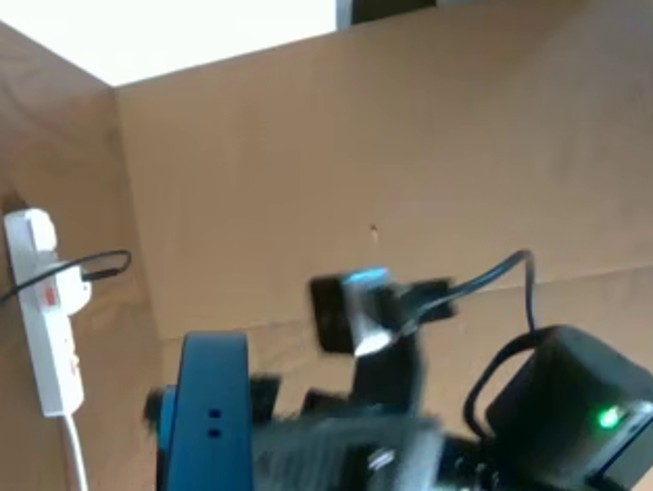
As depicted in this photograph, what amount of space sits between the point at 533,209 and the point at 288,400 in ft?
1.46

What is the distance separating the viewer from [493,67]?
1017 millimetres

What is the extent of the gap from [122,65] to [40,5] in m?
0.27

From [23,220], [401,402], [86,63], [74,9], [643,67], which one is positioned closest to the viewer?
[401,402]

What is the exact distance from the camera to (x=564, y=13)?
3.321 ft

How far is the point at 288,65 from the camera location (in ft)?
3.40

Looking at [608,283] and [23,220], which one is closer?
[23,220]

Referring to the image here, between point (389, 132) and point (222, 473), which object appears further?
point (389, 132)

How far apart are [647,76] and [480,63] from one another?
0.21 meters

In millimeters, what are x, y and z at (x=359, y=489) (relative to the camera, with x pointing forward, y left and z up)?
(262, -12, -94)

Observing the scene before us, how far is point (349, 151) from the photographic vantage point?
3.386ft

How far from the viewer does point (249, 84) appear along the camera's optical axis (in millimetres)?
1041

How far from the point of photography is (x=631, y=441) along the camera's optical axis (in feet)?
1.09

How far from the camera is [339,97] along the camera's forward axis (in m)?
1.03

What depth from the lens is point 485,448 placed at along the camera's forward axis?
34.4cm

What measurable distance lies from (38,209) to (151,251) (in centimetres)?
40.0

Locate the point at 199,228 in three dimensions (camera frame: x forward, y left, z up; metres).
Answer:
(1.046, 0.200, 0.026)

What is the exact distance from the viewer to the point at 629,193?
39.73 inches

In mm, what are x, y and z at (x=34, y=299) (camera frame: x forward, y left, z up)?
(622, 284, -52)

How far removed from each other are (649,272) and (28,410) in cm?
83.1

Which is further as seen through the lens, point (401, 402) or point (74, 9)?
point (74, 9)

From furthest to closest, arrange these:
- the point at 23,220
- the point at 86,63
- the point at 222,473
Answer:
1. the point at 86,63
2. the point at 23,220
3. the point at 222,473

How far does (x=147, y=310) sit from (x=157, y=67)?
0.37 meters
